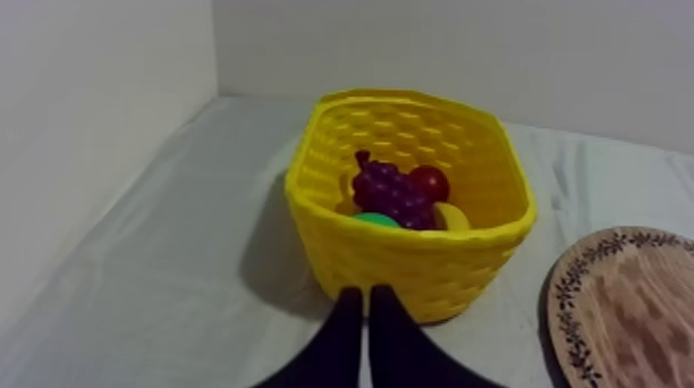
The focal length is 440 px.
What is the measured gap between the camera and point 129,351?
1.035 feet

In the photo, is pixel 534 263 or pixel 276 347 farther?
pixel 534 263

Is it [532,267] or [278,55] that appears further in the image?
[278,55]

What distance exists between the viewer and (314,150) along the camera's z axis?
41.9 centimetres

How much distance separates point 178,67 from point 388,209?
40.1 centimetres

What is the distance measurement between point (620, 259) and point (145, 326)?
0.481m

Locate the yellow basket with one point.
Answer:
[406,262]

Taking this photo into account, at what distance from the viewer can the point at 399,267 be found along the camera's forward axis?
0.298 m

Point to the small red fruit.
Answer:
[429,185]

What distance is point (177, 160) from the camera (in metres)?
0.557

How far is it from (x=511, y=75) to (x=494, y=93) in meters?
0.041

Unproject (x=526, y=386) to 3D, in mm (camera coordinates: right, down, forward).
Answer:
(140, 150, 298)

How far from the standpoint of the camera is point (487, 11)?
59.8cm

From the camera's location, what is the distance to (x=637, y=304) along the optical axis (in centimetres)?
35.6

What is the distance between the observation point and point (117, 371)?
29.7 centimetres

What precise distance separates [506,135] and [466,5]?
1.004 feet

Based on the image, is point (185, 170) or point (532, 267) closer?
point (532, 267)

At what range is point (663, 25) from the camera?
21.11 inches

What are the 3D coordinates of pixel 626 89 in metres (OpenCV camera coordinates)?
(0.462, -0.177, 0.606)
